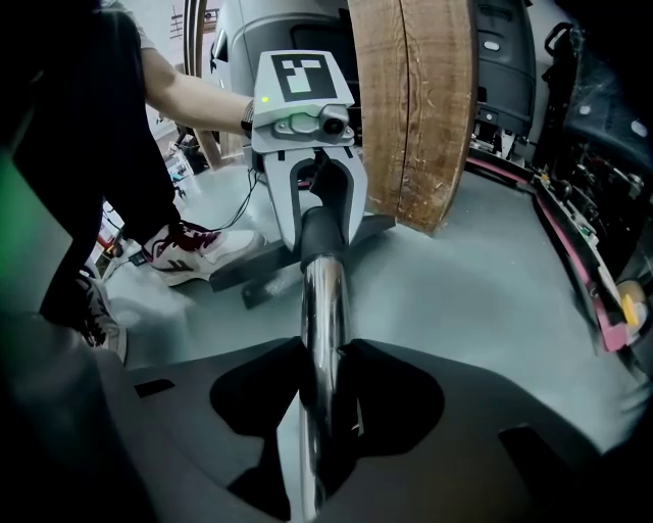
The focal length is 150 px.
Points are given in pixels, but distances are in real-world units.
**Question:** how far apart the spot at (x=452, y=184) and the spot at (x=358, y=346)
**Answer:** About 234 mm, straight-line.

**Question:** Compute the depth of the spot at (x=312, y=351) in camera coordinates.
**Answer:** Depth: 88 mm.

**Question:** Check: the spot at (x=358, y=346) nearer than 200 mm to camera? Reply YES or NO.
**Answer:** YES

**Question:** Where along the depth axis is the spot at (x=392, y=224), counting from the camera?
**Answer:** Its depth is about 229 mm.

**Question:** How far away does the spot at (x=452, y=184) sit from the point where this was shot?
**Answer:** Roughly 165 mm.

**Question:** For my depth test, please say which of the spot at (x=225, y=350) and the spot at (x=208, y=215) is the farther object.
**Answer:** I think the spot at (x=208, y=215).

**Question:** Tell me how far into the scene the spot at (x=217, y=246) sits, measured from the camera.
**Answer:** Maybe 216 mm.

